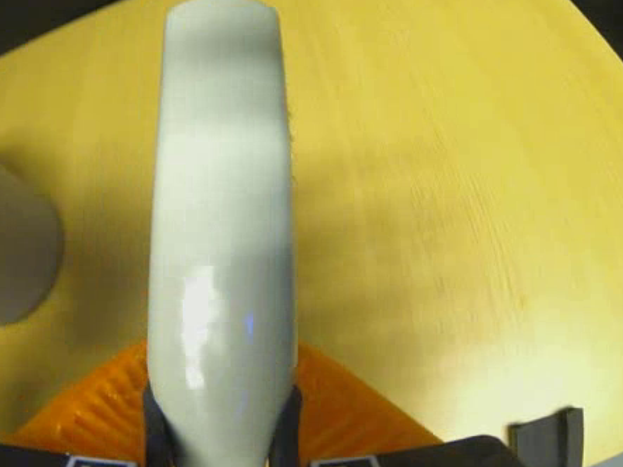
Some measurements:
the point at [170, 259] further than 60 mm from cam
Yes
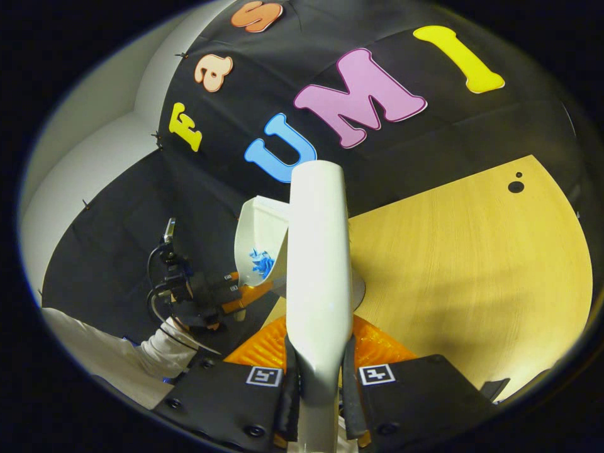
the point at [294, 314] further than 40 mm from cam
Yes
